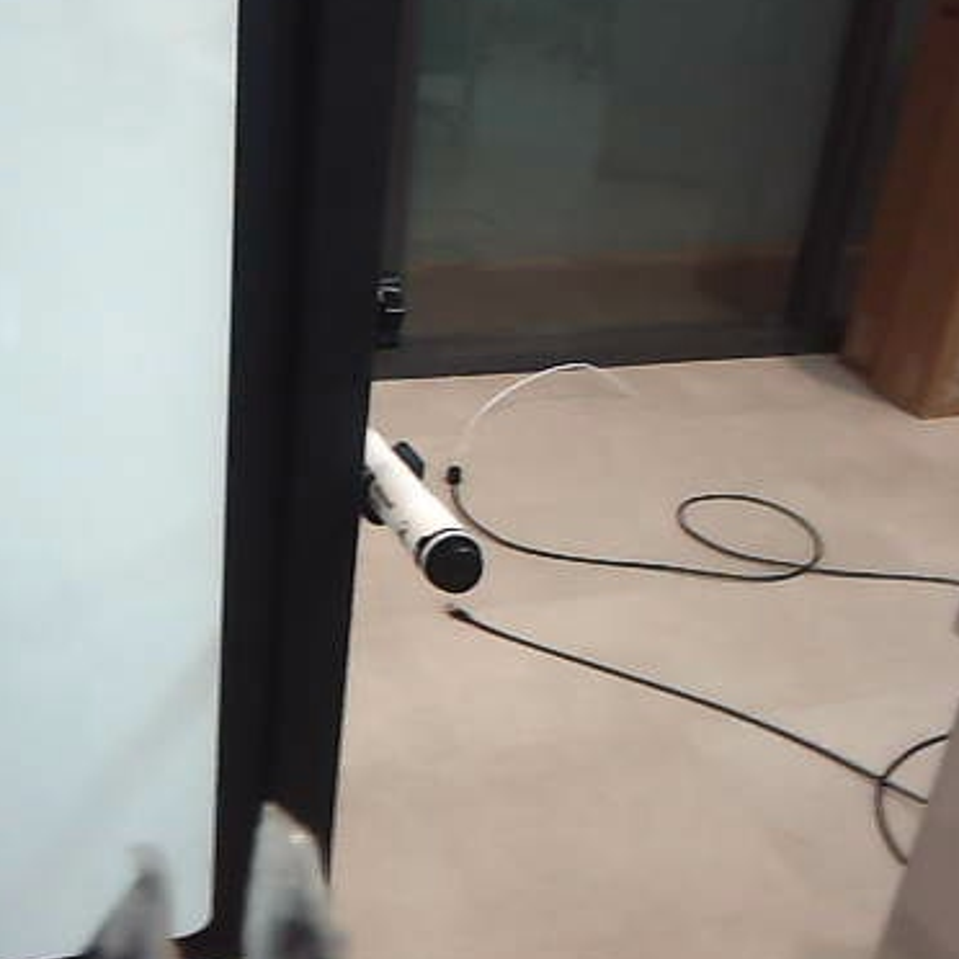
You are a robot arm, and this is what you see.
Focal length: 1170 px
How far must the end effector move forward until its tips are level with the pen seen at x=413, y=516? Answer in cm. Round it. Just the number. 18
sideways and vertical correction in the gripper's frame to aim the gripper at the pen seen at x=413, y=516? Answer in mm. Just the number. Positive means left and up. [-28, -95]
